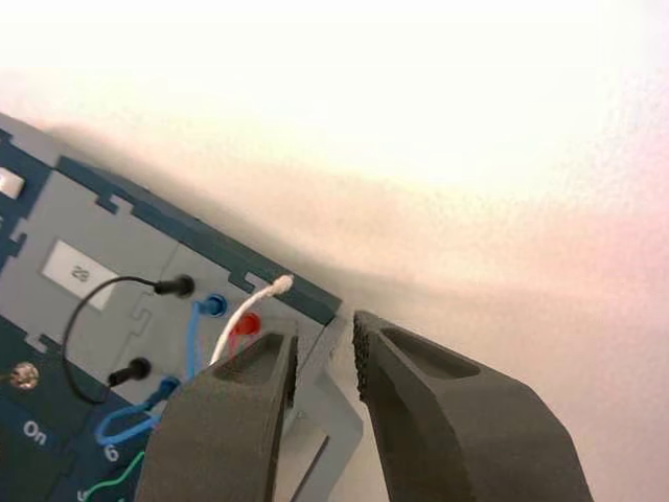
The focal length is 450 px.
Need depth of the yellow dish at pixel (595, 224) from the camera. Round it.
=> Can't see any yellow dish
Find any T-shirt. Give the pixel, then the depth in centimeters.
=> No T-shirt in this image
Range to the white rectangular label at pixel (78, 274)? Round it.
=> 27 centimetres
